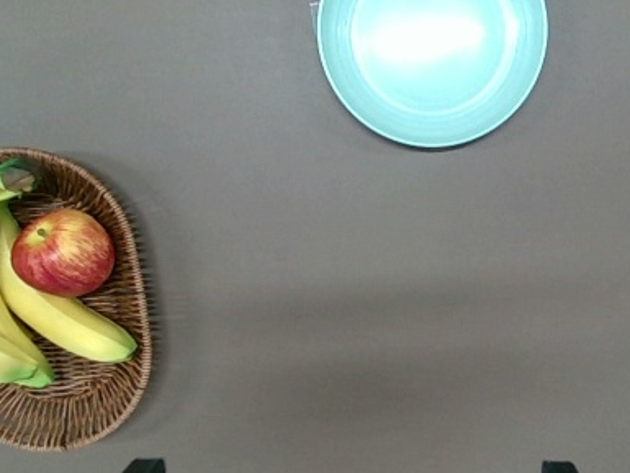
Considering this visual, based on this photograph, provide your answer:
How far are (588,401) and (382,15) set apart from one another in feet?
1.338

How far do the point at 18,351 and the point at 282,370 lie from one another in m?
0.223

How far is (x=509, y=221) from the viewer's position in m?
0.569

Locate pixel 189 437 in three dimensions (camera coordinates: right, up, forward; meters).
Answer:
(-0.120, -0.195, 0.632)

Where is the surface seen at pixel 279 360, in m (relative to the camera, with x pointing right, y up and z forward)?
(-0.033, -0.118, 0.611)

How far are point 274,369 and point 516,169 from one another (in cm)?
29.4

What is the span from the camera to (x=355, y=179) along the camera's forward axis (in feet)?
1.901

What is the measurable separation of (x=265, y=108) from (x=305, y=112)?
3.5cm

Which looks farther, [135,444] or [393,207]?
[135,444]

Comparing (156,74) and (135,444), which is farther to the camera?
(135,444)

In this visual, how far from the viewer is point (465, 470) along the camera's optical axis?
0.604 m

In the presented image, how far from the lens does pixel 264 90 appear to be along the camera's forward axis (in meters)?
0.578

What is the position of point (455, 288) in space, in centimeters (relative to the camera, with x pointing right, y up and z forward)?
(13.2, -4.9, 58.2)

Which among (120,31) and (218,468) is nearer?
(120,31)

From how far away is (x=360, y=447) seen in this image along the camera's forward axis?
24.16 inches

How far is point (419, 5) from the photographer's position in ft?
1.788

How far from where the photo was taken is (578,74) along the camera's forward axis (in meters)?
0.544

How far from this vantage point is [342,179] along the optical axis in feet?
1.906

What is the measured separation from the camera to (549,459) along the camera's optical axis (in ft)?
1.944

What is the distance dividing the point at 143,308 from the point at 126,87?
0.652 ft

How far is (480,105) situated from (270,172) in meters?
0.198
